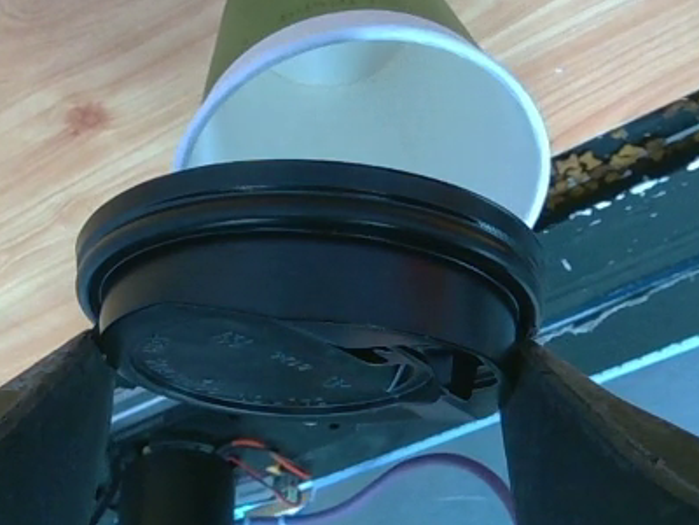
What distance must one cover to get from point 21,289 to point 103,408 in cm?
23.0

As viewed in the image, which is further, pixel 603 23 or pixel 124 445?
pixel 124 445

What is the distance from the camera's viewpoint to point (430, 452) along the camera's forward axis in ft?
1.482

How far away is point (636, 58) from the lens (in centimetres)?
28.9

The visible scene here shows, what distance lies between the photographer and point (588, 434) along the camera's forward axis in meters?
0.099

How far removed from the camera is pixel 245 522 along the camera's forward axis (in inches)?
19.41

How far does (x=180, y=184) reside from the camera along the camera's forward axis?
0.114 metres

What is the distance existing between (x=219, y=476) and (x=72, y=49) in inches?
9.47

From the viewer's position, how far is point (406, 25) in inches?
5.91

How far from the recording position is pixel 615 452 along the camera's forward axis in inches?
3.59

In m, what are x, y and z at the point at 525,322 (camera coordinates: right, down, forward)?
(0.031, 0.011, 0.134)

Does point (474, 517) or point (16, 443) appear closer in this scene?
point (16, 443)

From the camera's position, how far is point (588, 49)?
0.932 ft

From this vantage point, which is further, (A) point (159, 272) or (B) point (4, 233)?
(B) point (4, 233)

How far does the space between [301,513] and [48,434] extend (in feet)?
1.363

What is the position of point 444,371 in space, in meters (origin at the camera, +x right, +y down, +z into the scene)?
(0.016, 0.018, 0.127)

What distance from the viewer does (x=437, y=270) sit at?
0.117 meters

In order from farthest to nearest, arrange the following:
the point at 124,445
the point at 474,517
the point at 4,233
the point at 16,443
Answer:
the point at 474,517 → the point at 124,445 → the point at 4,233 → the point at 16,443

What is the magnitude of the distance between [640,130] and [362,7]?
8.50 inches

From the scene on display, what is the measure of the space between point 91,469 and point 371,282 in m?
0.056

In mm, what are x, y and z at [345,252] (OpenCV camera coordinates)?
(-1, -1, 112)

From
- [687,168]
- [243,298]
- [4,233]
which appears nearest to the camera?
[243,298]

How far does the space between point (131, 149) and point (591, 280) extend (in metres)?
0.225
